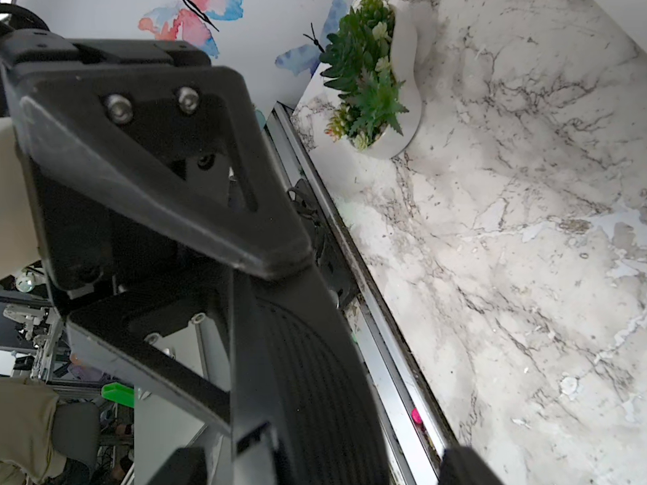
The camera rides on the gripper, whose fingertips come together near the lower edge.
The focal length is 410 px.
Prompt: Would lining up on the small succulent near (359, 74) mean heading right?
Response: yep

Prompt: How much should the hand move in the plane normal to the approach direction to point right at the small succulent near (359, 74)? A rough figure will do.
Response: right: 4 centimetres, up: 4 centimetres

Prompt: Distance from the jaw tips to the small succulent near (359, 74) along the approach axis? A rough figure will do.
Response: about 37 centimetres

